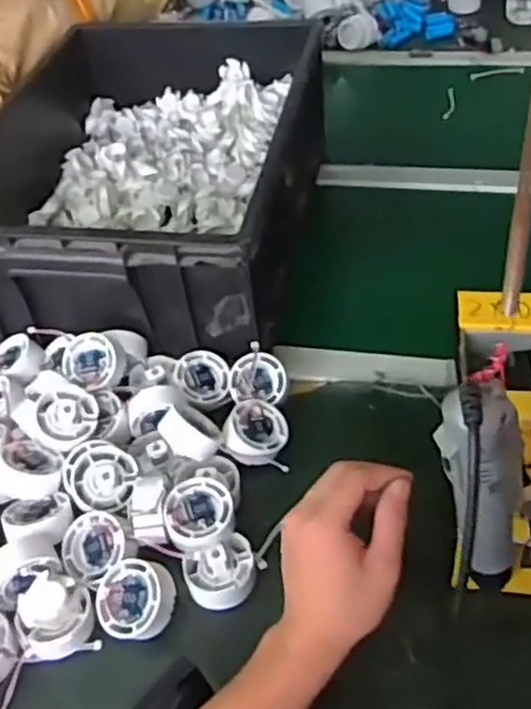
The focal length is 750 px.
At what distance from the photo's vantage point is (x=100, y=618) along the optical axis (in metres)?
0.571

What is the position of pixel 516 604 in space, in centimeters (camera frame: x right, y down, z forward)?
(18.3, 18.2, 56.0)

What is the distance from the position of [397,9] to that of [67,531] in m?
1.069

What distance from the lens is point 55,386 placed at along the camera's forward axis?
0.700 metres

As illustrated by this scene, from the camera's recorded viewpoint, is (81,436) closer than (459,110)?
Yes

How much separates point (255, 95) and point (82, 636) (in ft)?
2.193

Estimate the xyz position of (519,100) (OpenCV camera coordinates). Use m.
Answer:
(0.391, -0.392, 1.124)

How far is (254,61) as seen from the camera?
0.965 meters

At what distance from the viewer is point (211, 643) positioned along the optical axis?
0.579m

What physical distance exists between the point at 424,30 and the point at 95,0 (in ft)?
1.834

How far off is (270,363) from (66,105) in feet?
1.729

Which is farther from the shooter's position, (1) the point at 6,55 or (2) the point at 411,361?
(1) the point at 6,55

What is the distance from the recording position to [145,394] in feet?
2.277

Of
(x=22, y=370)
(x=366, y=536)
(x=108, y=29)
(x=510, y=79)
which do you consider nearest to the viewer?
(x=366, y=536)

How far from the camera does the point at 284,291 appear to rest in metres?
0.845

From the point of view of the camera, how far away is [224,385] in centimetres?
71.4

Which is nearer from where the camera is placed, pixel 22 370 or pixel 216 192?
pixel 22 370

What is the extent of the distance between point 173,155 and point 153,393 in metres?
0.357

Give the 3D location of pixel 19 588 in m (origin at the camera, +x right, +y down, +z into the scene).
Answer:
(-0.185, 0.175, 0.583)

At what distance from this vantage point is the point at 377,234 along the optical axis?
945mm

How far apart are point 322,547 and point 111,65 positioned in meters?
0.777

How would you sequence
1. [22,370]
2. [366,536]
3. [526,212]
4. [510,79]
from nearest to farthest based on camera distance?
[526,212], [366,536], [22,370], [510,79]

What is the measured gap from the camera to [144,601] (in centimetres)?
57.0
